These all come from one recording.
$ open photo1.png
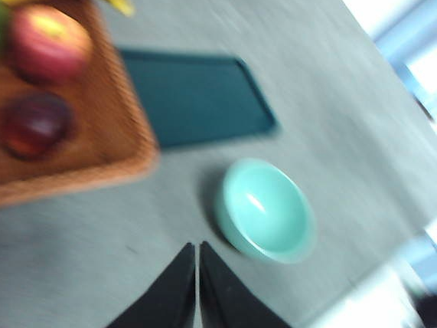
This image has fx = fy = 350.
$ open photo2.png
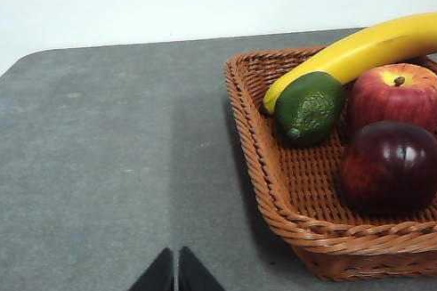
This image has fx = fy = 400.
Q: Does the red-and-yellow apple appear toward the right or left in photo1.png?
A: Left
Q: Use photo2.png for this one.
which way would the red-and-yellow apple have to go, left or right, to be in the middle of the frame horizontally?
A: Left
